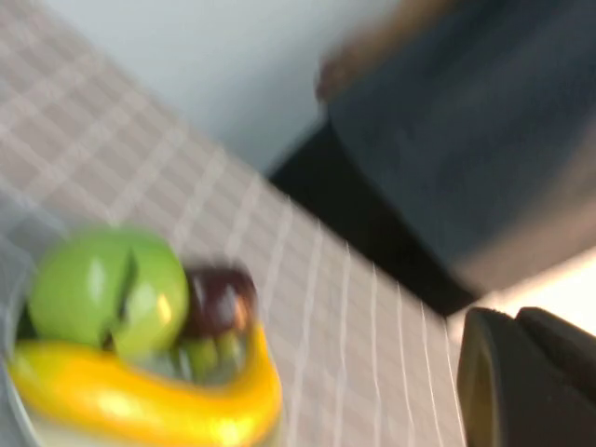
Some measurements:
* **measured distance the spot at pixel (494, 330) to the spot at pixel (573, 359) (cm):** 1.4
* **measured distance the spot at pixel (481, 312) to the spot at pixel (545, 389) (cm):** 3.2
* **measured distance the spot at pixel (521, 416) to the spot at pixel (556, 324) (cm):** 3.7
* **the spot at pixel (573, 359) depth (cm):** 8.9
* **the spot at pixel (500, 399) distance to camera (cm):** 7.7
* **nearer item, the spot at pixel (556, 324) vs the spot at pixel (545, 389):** spot at pixel (545, 389)
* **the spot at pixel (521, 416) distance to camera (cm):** 6.9
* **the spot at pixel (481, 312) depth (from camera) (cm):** 10.8
